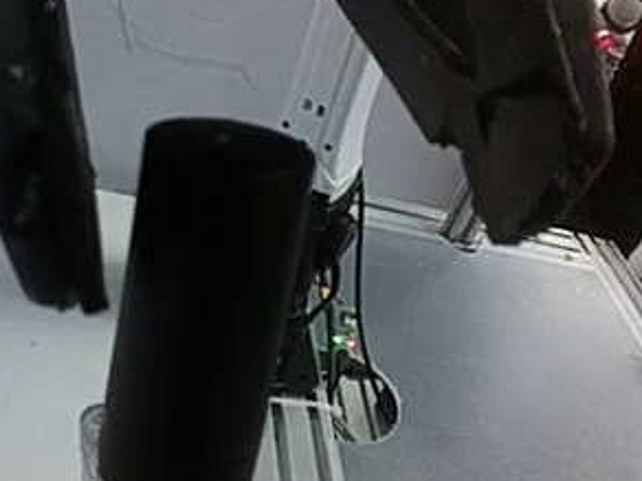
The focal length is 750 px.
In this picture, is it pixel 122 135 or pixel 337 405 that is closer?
pixel 337 405

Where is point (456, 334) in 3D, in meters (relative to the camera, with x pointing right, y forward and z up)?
(0.132, 0.720, -0.092)

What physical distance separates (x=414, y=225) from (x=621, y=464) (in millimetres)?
353

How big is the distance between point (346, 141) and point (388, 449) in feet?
0.786

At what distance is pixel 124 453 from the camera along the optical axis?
0.070 metres

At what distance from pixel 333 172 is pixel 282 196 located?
0.449 metres

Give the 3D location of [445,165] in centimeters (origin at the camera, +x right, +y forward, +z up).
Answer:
(14.2, 84.2, 8.2)

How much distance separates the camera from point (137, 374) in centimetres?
6.6

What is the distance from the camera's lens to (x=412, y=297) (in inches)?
29.34

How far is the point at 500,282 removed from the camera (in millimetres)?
831

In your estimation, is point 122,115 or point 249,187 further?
point 122,115

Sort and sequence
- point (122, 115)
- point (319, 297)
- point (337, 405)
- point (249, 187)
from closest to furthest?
point (249, 187), point (337, 405), point (319, 297), point (122, 115)

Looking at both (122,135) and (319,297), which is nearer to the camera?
(319,297)

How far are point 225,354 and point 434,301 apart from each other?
0.700 m

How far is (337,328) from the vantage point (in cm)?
64.3

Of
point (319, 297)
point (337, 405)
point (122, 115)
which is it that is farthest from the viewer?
point (122, 115)

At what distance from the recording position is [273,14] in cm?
68.3

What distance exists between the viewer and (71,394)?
506mm

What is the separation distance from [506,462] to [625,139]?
3.534 feet

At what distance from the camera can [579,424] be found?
673mm

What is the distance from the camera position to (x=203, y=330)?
64mm

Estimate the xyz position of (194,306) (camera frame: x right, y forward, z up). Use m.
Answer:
(-0.011, 0.063, -0.006)
